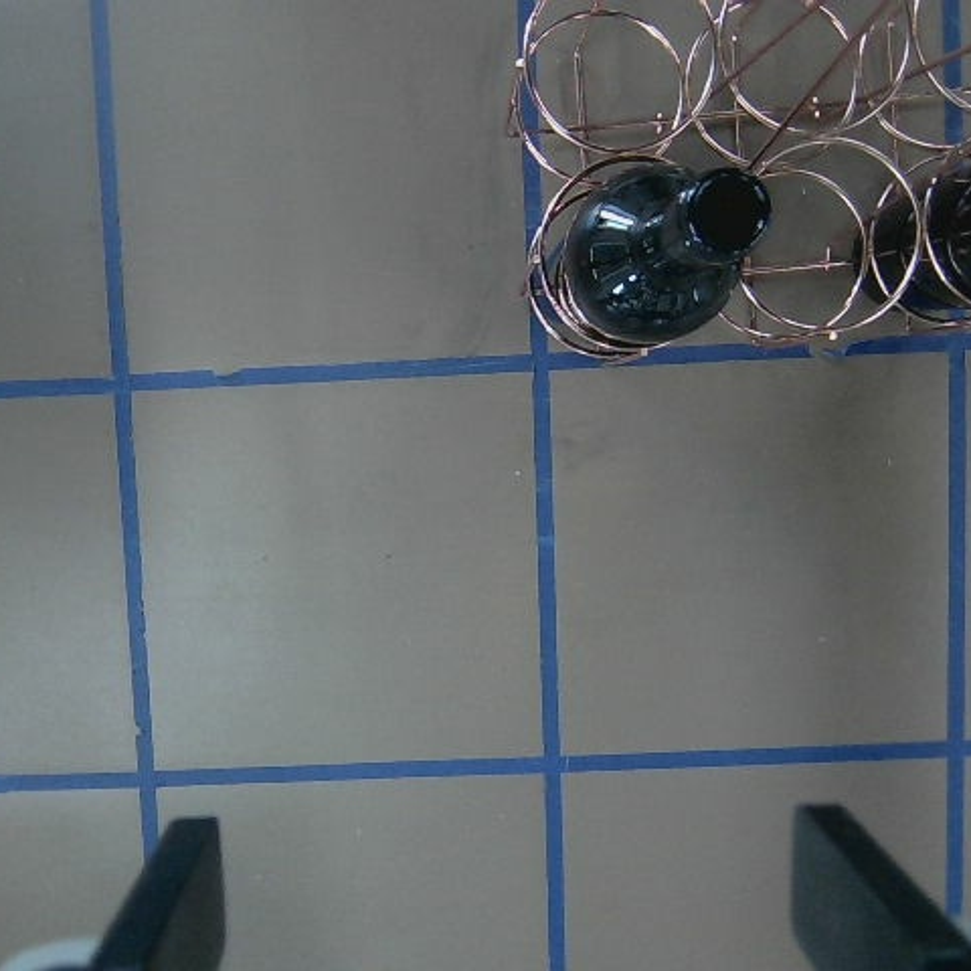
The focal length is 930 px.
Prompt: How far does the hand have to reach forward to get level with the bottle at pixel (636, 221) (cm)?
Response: 21.3

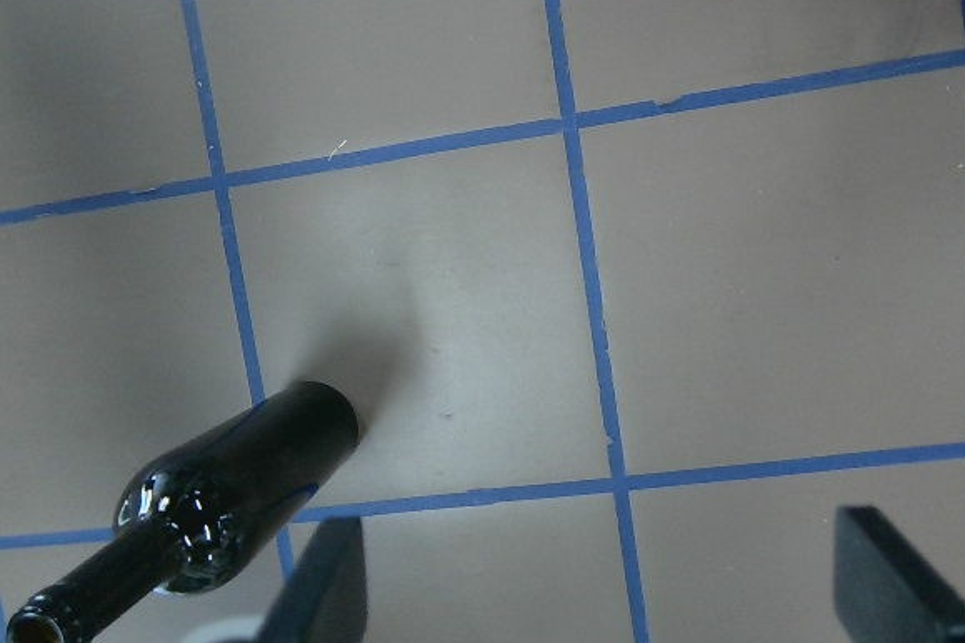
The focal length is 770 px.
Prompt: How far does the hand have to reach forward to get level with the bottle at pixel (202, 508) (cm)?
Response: 20.1

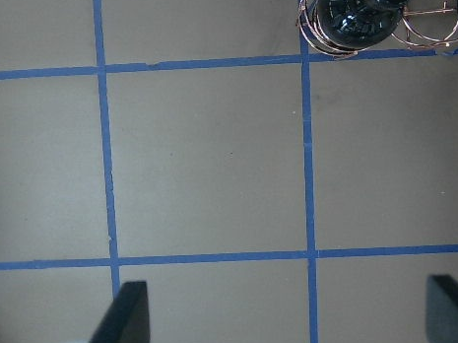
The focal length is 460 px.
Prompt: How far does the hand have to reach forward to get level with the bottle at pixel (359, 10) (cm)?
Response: 20.2

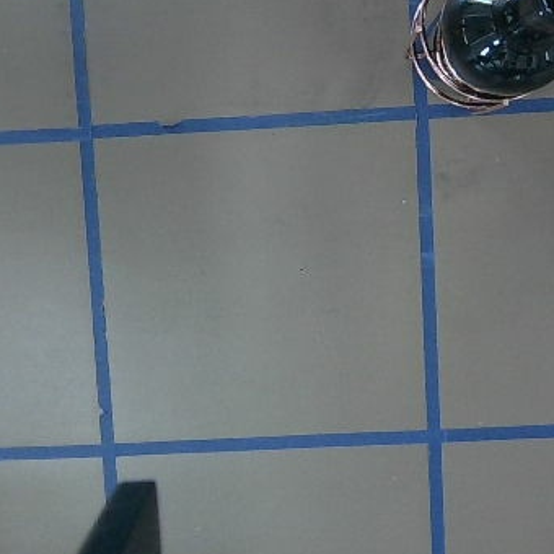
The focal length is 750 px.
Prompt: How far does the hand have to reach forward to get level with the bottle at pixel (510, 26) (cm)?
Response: 19.9

